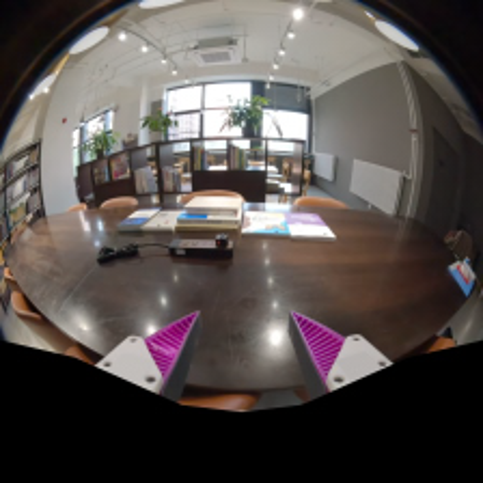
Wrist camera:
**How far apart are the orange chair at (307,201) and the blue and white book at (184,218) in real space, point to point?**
approx. 81.6 cm

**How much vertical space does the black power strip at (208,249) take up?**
approx. 3.1 cm

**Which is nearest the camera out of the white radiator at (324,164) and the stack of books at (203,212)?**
the stack of books

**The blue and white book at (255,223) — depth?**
approx. 83.0 cm

